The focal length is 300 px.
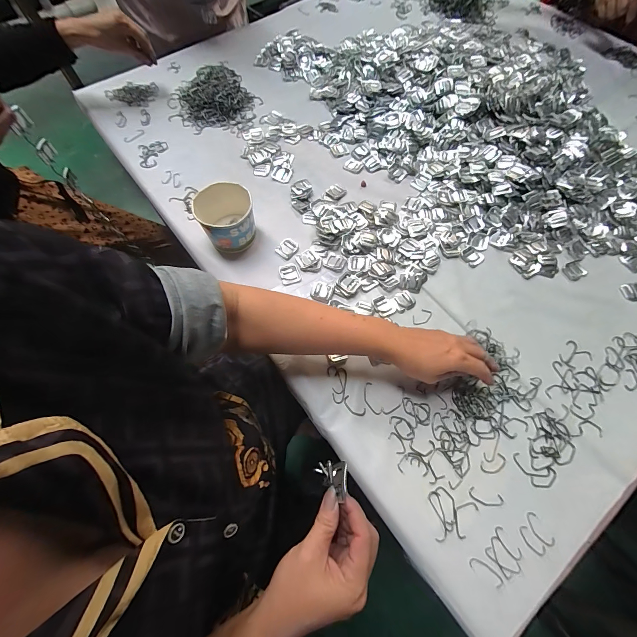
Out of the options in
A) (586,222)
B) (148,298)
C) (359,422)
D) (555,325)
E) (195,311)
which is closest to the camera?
(148,298)

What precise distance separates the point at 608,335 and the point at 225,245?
24.19 inches

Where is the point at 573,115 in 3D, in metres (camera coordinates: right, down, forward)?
(0.492, -0.391, 0.585)

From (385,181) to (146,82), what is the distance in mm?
603

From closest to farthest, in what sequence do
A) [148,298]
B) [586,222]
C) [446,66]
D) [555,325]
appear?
[148,298] < [555,325] < [586,222] < [446,66]

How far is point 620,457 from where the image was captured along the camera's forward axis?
1.282 feet

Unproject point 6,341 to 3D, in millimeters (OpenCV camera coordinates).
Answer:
(-173, 13, 169)

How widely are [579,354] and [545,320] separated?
2.55 inches

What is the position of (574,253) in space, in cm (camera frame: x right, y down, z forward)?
(44.0, -11.1, 52.3)

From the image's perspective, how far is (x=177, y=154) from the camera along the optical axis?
618mm

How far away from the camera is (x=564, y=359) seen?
0.449 meters

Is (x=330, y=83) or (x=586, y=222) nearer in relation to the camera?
(x=586, y=222)

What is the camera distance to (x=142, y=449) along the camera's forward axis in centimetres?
23.8

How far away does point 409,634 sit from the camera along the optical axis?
961 millimetres

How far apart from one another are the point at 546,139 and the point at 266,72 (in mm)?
636

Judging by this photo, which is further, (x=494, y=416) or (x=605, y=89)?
(x=605, y=89)

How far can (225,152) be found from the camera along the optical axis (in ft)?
2.024

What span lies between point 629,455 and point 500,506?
18.6cm

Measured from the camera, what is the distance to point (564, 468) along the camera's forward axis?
38.8cm

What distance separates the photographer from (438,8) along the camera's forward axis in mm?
840

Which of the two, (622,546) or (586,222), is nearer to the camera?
(586,222)

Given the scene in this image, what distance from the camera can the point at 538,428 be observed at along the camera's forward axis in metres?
0.408

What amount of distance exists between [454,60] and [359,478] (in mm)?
844
